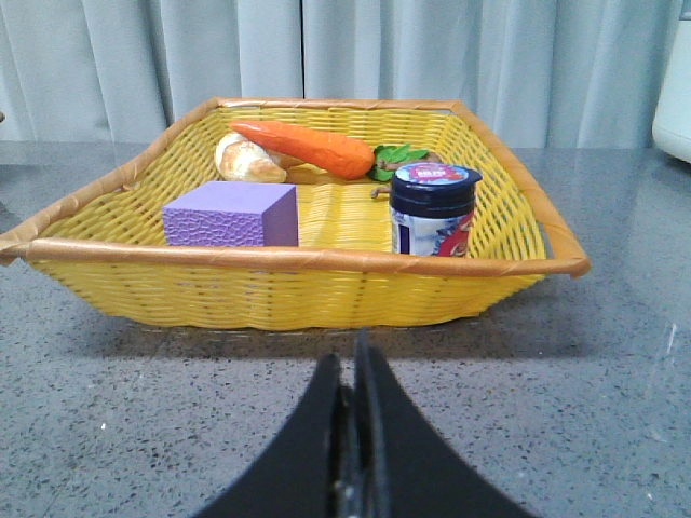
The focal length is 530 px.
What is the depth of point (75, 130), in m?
0.773
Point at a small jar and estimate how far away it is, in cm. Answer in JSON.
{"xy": [433, 194], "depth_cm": 27.7}
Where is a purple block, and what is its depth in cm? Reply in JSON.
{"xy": [221, 213], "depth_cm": 28.9}
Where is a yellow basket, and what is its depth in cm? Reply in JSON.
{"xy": [200, 280], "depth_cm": 25.9}
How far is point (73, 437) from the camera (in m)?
0.232
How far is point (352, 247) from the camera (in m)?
0.404
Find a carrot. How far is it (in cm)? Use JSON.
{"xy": [339, 153], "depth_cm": 51.2}
